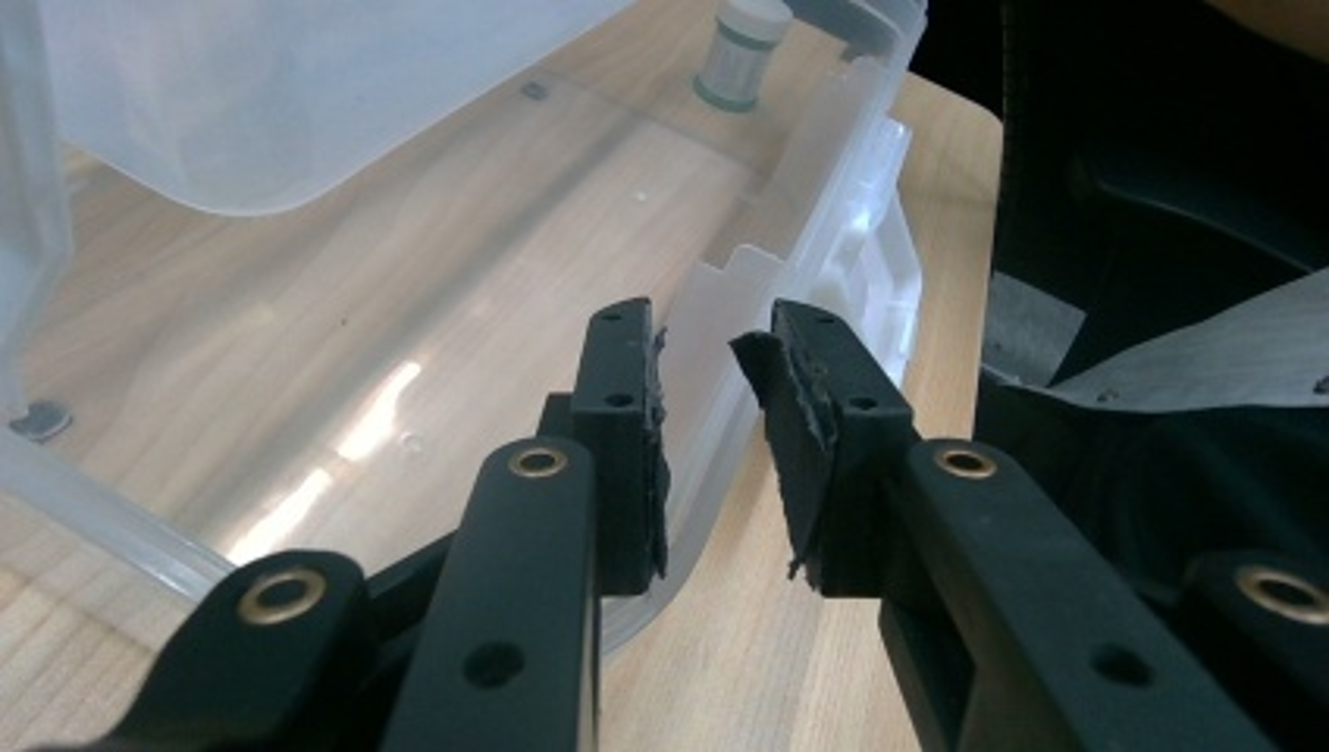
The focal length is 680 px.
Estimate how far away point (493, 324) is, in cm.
23.8
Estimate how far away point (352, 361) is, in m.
0.213
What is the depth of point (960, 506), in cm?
6.8
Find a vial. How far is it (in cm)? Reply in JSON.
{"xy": [741, 57], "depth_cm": 36.8}
